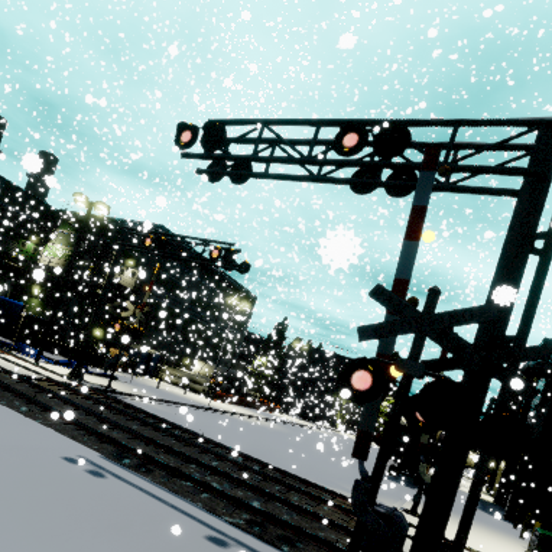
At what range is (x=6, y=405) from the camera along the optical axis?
1283cm

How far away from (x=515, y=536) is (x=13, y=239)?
166 feet

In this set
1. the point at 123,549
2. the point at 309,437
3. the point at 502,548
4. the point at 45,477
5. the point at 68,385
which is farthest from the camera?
the point at 309,437

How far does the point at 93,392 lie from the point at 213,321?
37.5 metres

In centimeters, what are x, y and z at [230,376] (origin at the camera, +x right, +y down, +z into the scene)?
(-546, 1188, 5248)

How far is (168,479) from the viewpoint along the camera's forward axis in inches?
426

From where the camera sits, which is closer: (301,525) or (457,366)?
(457,366)

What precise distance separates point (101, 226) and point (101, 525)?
44319mm

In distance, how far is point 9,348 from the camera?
26.6 meters

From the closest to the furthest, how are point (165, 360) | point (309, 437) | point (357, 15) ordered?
point (357, 15) < point (309, 437) < point (165, 360)

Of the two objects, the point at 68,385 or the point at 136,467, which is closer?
the point at 136,467

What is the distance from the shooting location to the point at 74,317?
3765 centimetres

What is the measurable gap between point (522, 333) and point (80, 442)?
34.7 feet

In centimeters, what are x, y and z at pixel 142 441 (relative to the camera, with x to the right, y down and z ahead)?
(-444, 550, 1421)

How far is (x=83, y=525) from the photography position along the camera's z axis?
261 inches

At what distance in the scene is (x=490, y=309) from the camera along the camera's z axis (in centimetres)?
729

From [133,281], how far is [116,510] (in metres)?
39.5

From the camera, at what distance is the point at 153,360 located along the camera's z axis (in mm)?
45298

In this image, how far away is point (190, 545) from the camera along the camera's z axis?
7.42 m

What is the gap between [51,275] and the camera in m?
47.0

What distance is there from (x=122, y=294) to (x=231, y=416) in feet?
59.8

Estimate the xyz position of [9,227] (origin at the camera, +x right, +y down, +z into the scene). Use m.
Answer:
(-28.98, -5.19, 47.69)

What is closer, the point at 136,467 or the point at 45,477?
the point at 45,477
